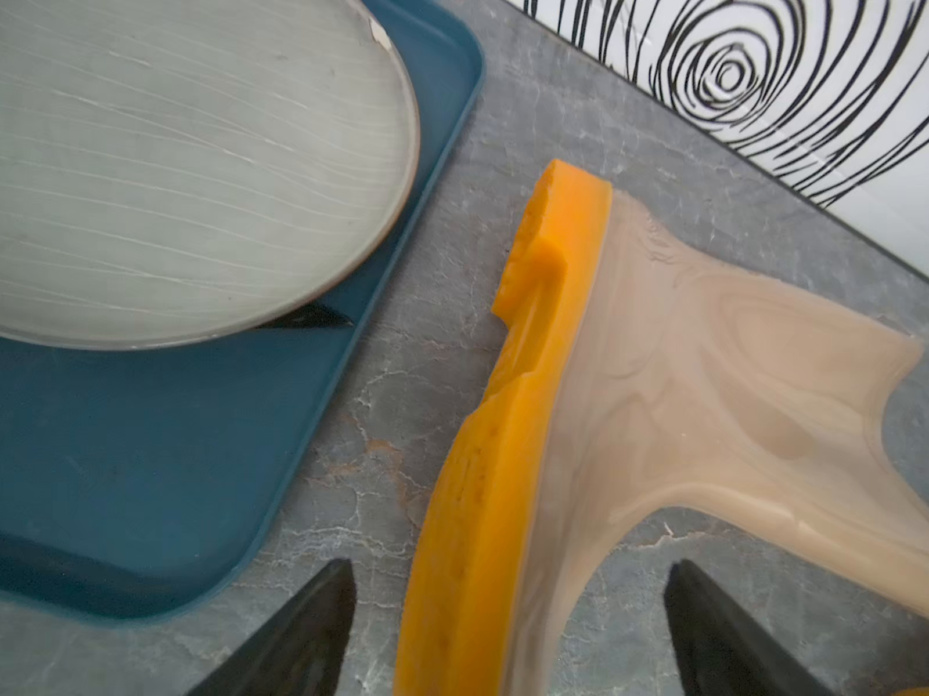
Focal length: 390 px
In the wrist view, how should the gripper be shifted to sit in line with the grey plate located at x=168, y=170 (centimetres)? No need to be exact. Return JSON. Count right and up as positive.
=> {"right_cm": -15, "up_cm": 8}
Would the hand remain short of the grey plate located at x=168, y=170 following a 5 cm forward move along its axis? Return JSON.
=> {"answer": true}
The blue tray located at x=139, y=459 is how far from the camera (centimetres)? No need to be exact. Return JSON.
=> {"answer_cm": 14}
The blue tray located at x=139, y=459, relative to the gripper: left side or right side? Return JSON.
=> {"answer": "left"}
